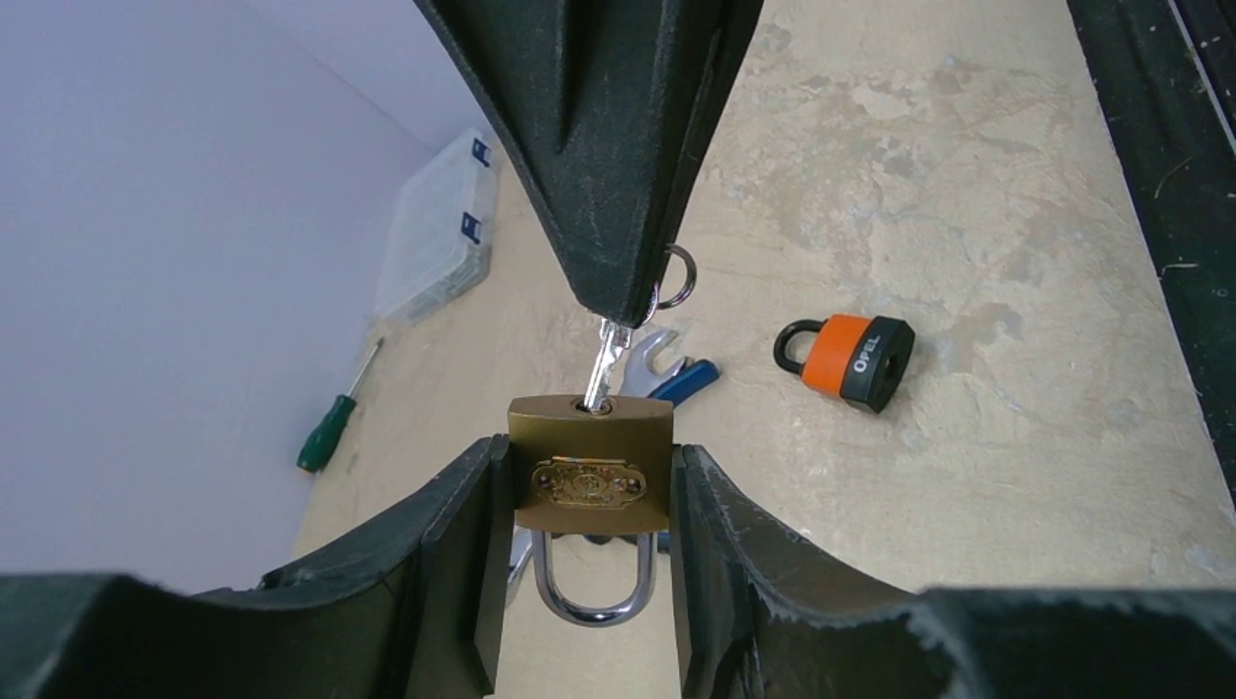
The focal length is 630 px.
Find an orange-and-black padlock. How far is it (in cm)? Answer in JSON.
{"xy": [851, 370], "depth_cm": 30.2}
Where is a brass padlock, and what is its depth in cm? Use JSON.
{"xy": [589, 455], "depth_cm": 13.5}
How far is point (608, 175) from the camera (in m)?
0.121
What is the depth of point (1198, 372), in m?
0.245
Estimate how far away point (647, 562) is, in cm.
15.2
